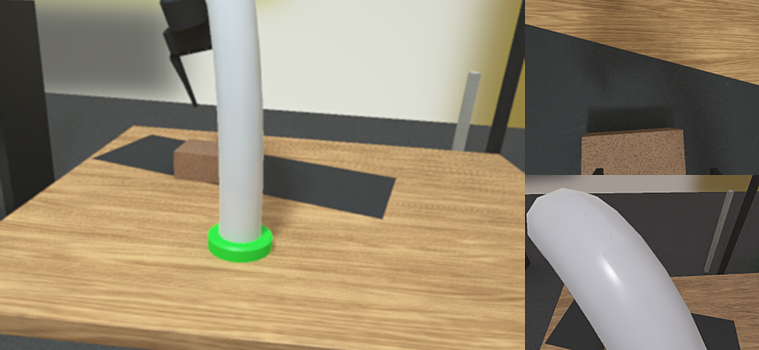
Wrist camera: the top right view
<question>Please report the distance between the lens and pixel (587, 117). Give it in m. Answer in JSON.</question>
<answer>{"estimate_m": 0.266}</answer>
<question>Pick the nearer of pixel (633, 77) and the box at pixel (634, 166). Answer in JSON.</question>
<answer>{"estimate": "box at pixel (634, 166)"}</answer>
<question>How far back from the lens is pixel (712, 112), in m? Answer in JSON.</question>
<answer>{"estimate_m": 0.311}</answer>
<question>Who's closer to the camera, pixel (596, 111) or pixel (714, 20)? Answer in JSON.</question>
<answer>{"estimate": "pixel (596, 111)"}</answer>
